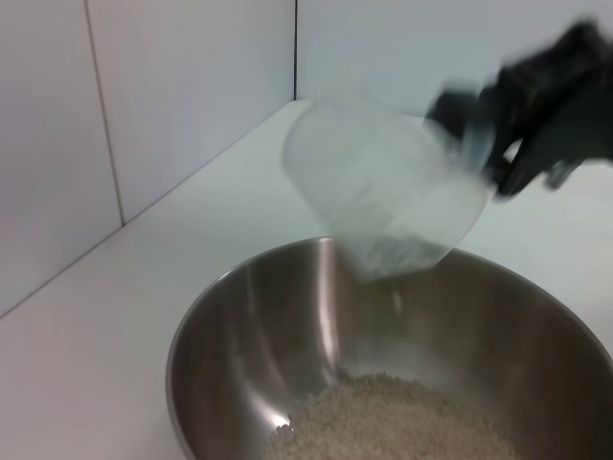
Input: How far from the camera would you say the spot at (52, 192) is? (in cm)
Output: 45.7 cm
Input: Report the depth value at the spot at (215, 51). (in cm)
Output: 62.4 cm
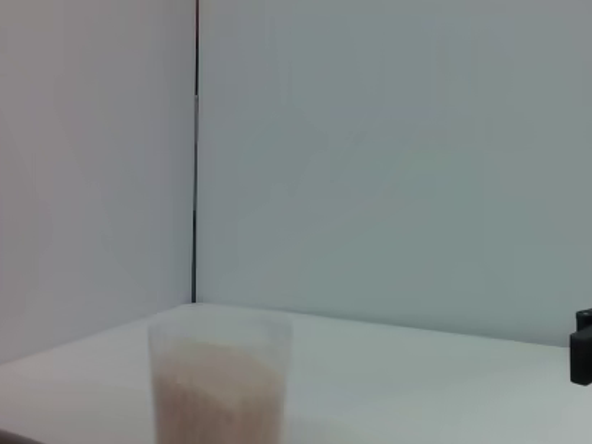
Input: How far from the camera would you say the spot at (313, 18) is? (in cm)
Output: 78.8 cm
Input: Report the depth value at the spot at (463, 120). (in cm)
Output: 74.7 cm
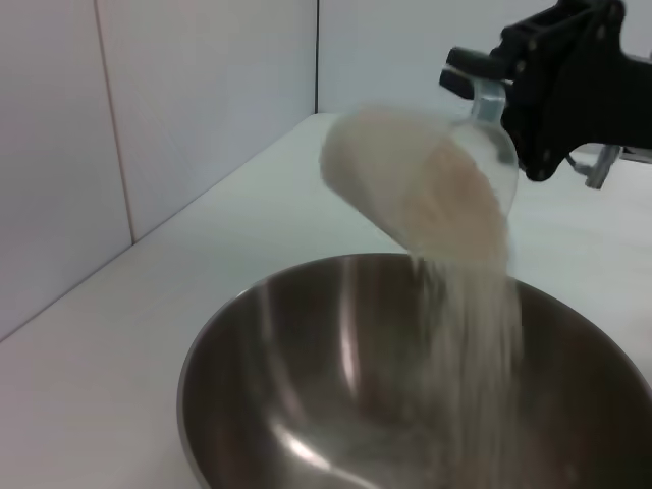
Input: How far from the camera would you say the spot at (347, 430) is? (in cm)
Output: 37.4 cm
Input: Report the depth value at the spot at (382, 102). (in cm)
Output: 82.0 cm
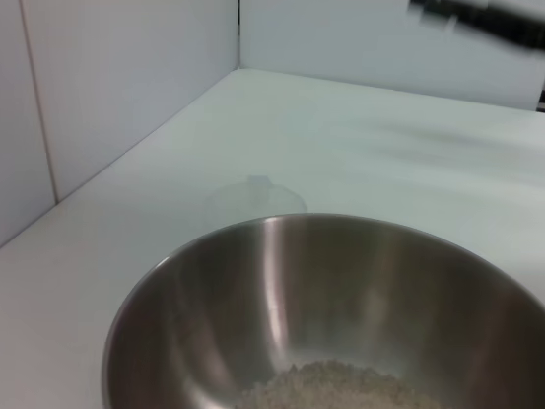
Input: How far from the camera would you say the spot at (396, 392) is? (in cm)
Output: 36.4 cm
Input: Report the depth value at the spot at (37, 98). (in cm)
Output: 47.3 cm
